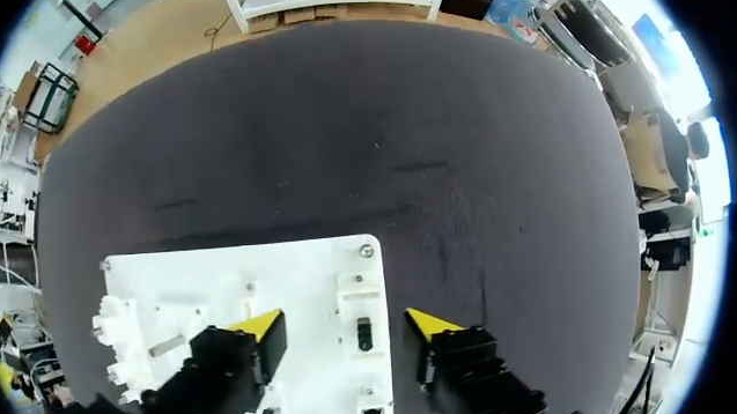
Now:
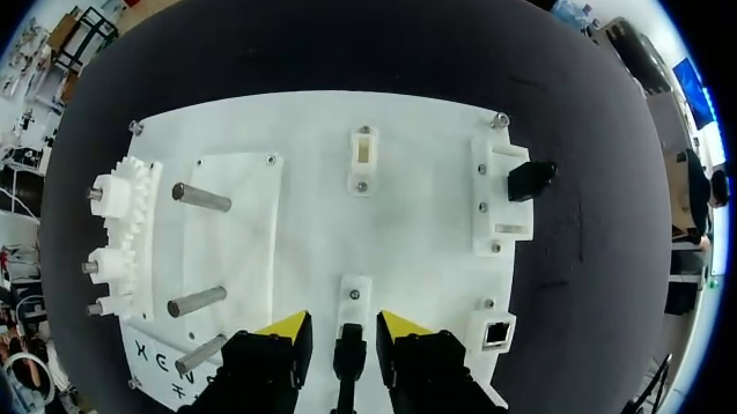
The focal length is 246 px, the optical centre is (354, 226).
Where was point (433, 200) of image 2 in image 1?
[310, 331]
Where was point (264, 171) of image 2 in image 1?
[196, 320]
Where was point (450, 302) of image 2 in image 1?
[340, 392]
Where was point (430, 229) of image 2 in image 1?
[312, 350]
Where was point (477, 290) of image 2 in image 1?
[360, 384]
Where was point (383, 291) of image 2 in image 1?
[290, 388]
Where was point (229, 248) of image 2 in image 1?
hidden
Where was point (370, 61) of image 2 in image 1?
[251, 201]
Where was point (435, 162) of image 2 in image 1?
[308, 301]
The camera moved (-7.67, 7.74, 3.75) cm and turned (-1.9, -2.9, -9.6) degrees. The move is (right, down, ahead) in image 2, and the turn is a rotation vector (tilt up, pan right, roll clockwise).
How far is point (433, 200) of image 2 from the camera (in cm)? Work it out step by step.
Same point in image 1: (310, 331)
Lens distortion: too large to triangulate
Depth by eye ≈ 12.7 cm
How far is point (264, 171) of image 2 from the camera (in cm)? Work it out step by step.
Same point in image 1: (196, 320)
Lens distortion: too large to triangulate
Depth by eye ≈ 12.5 cm
